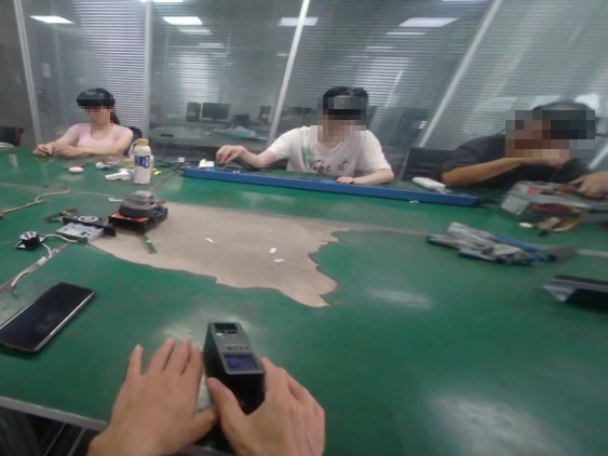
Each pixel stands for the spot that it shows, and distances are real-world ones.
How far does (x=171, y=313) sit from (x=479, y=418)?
39.4cm

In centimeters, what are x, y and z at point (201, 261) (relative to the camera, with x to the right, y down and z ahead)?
(-20.3, 9.3, 67.4)

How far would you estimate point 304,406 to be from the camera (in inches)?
13.82

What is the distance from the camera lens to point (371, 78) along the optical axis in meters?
7.636

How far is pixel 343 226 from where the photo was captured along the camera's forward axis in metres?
1.115

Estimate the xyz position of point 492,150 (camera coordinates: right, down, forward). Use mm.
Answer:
(898, -523, 2250)

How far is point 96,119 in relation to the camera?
188.9cm

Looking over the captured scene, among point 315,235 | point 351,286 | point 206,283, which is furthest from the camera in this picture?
point 315,235

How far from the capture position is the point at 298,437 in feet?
1.015

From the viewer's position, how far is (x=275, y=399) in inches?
12.98

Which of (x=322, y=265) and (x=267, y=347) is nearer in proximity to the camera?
(x=267, y=347)

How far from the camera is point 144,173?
117.8 centimetres

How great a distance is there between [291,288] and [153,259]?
10.99 inches

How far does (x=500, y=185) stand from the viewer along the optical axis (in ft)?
7.473

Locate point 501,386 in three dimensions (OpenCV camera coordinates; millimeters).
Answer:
(232, 268, 543)

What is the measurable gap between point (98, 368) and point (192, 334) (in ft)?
0.454

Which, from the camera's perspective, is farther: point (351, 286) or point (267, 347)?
point (351, 286)

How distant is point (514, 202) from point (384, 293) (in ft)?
3.775

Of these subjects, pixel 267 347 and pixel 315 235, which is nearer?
pixel 267 347

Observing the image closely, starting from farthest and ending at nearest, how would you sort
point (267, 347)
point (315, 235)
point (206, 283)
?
point (315, 235)
point (206, 283)
point (267, 347)

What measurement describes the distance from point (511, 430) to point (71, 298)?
0.585m

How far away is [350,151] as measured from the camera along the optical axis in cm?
196.3

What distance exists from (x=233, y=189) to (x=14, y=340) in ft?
3.907
